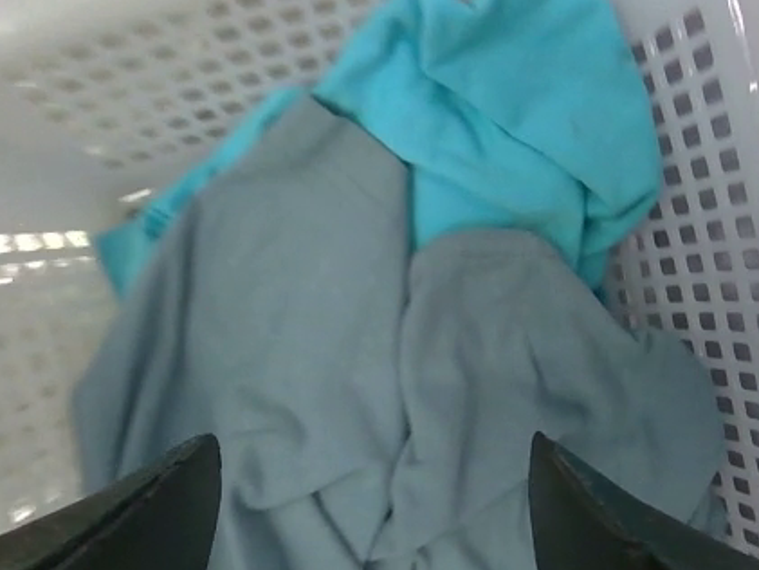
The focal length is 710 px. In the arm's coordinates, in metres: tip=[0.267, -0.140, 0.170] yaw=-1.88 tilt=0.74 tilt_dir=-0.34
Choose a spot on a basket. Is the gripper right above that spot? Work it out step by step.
Basket: at (11, 123)
Going straight down, the gripper lands at: (375, 379)
Gap right in the picture ≈ -0.115 m
Gap up in the picture ≈ 0.084 m
Picture right, in the arm's axes = (cos(yaw), sin(yaw)) = (cos(-1.88), sin(-1.88)) = (-0.304, -0.953)
Picture up, in the arm's axes = (-sin(yaw), cos(yaw)) = (0.953, -0.304)
Move = gap right × picture right + gap up × picture up = -0.115 × (-0.304, -0.953) + 0.084 × (0.953, -0.304) = (0.115, 0.084) m
Target = tip + move = (0.267, -0.140) + (0.115, 0.084) = (0.382, -0.056) m
Length of the move = √(0.115² + 0.084²) = 0.142 m
Lined up (within 0.02 m)? 0.142 ≥ 0.02, so no
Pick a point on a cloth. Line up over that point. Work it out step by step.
Cloth: at (509, 96)
Going straight down, the gripper lands at: (375, 379)
Gap right in the picture ≈ 0.044 m
Gap up in the picture ≈ 0.096 m
Picture right, in the arm's axes = (cos(yaw), sin(yaw)) = (cos(-1.88), sin(-1.88)) = (-0.304, -0.953)
Picture up, in the arm's axes = (-sin(yaw), cos(yaw)) = (0.953, -0.304)
Move = gap right × picture right + gap up × picture up = 0.044 × (-0.304, -0.953) + 0.096 × (0.953, -0.304) = (0.078, -0.071) m
Target = tip + move = (0.267, -0.140) + (0.078, -0.071) = (0.345, -0.211) m
Length of the move = √(0.078² + (-0.071)²) = 0.105 m
Lined up before moving (within 0.02 m)? 0.105 ≥ 0.02, so no
